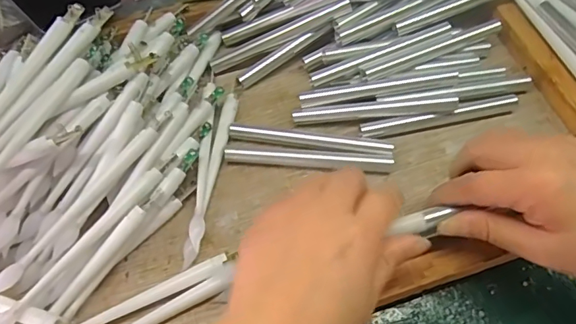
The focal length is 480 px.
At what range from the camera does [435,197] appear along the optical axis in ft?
0.98

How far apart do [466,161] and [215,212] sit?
0.17m

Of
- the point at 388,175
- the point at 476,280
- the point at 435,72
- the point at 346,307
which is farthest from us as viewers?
the point at 435,72

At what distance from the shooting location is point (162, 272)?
32.7 cm

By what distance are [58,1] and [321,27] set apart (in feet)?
2.39

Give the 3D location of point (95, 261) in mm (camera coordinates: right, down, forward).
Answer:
(-125, 65, 312)

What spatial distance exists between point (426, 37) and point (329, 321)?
270 mm

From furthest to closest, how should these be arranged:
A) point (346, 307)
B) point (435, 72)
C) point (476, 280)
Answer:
point (435, 72) → point (476, 280) → point (346, 307)

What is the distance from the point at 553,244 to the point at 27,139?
0.32m

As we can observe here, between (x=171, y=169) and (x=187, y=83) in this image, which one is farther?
(x=187, y=83)

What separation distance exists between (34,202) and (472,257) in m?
0.29

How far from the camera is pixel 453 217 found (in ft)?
0.93

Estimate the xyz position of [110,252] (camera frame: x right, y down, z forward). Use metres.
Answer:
(-0.117, 0.060, 0.316)

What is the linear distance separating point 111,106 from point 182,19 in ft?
0.40

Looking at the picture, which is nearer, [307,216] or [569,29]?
[307,216]

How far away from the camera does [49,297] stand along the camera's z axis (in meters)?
0.32

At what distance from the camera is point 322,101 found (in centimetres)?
37.3

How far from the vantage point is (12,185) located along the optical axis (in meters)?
0.32

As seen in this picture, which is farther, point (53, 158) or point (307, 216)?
point (53, 158)

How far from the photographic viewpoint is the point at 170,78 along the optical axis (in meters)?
0.38

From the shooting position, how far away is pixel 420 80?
379 mm

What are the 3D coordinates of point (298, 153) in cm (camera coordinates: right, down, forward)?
(0.8, -0.6, 36.6)

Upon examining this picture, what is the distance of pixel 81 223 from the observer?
32.0 cm
